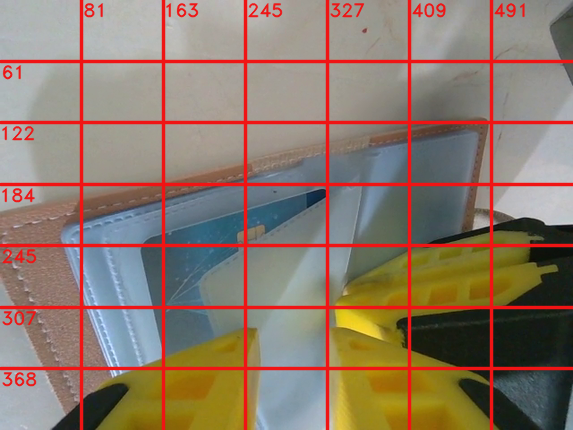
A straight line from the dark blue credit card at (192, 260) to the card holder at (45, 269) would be 3.3 cm long.
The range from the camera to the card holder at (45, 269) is 8.1 cm.
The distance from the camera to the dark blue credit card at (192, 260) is 9.2 cm.
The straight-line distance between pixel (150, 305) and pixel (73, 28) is 6.5 cm.
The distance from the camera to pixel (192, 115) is 8.6 cm.
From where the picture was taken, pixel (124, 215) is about 8.2 cm away.
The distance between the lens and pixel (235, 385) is 6.4 cm.
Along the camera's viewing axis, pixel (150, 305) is 9.1 cm out.
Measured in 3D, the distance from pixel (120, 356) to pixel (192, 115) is 6.5 cm.
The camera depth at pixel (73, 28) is 6.9 cm.
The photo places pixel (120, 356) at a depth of 9.2 cm.
